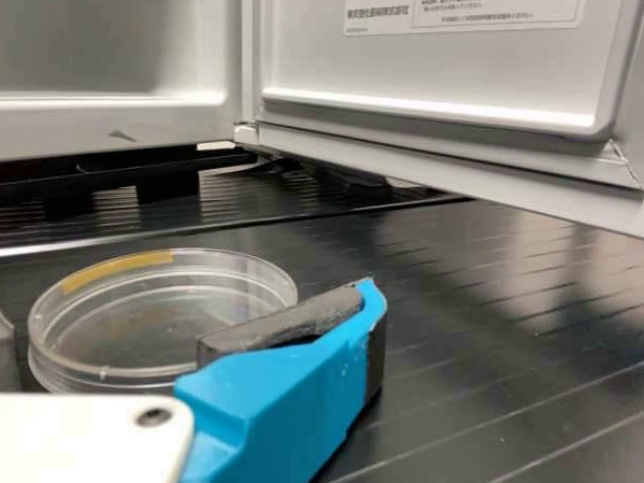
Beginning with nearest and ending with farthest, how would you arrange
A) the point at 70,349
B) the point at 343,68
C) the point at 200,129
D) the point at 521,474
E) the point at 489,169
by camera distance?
the point at 521,474 → the point at 70,349 → the point at 489,169 → the point at 343,68 → the point at 200,129

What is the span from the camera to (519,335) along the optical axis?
0.209 m

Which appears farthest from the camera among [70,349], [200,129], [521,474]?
[200,129]

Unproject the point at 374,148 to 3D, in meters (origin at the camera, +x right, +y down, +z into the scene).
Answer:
(0.034, -0.061, 0.318)

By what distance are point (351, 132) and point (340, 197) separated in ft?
0.298

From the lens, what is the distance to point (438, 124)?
27.2 cm

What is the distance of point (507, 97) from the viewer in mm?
241

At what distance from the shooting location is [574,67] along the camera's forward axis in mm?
216

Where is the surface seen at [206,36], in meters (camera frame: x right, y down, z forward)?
(-0.099, -0.177, 0.419)

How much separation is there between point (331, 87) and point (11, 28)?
40.1 cm

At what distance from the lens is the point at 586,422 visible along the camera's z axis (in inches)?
6.27

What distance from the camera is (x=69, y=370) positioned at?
14.6 cm

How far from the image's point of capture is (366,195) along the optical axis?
16.54 inches

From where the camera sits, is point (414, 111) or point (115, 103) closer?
point (414, 111)

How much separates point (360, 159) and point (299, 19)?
11.8 centimetres

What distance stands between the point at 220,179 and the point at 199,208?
0.299 feet

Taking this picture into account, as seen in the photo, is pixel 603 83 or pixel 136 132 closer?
pixel 603 83

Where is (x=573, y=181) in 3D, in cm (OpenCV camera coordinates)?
(11.5, -2.8, 22.5)

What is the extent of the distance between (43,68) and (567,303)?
57.6 centimetres

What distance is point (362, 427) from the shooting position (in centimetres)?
15.2

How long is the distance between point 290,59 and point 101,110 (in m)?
0.143

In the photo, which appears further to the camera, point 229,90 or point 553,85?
point 229,90

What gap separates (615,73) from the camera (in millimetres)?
203
